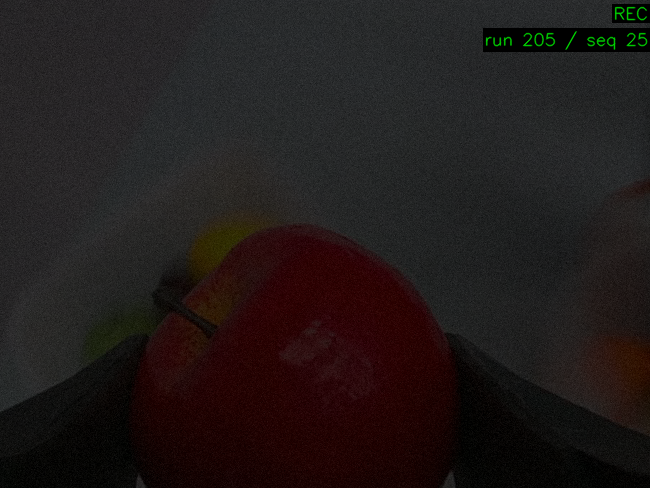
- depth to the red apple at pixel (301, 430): 9.8 centimetres
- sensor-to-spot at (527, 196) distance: 53.1 centimetres
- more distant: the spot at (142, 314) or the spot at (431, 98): the spot at (431, 98)
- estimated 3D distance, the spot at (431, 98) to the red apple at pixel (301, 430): 54.4 centimetres
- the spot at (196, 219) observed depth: 50.8 centimetres
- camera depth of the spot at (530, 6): 61.5 centimetres
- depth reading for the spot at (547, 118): 55.8 centimetres
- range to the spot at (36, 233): 57.7 centimetres
